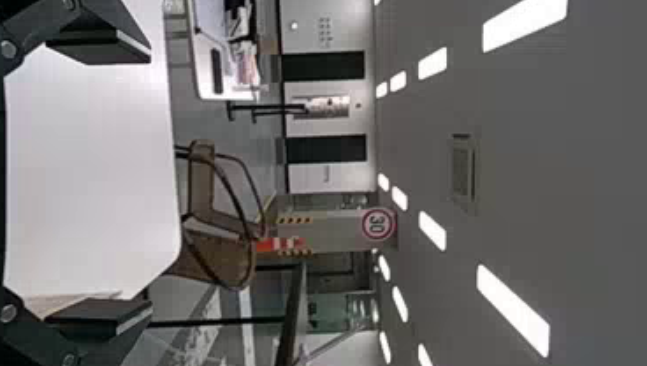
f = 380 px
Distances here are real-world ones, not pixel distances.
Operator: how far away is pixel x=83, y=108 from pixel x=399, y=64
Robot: 7.48 m
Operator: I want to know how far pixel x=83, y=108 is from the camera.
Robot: 0.46 m
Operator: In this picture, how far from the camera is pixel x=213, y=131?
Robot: 4.33 m
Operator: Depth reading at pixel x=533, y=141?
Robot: 2.93 m
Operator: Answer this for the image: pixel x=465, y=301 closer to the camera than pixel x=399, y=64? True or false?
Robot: True
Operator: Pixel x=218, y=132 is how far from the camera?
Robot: 4.55 m
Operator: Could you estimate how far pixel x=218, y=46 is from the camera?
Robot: 1.39 m
